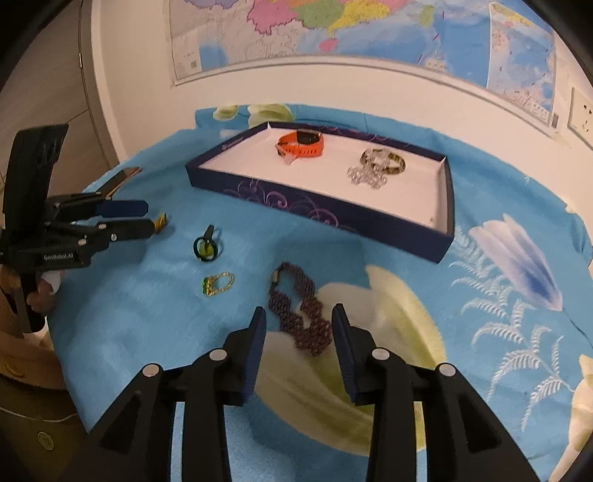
Operator: Is the camera more than 90 millimeters away from the dark blue tray located at column 318, row 217?
Robot: Yes.
Operator: Can you tell how far the spot at pixel column 191, row 206 is from the camera?
Robot: Roughly 232 millimeters.
Operator: the depth at the spot at pixel column 209, row 360?
Robot: Close to 69 millimeters.
Operator: Estimate the distance from the camera to the spot at pixel column 473, row 260.
Robot: 162 millimeters or so.
Operator: Estimate depth: the spot at pixel column 278, row 62.
Robot: Close to 332 millimeters.
Operator: Would you say the spot at pixel column 404, row 160 lies more than 200 millimeters from where the camera is?
Robot: Yes.
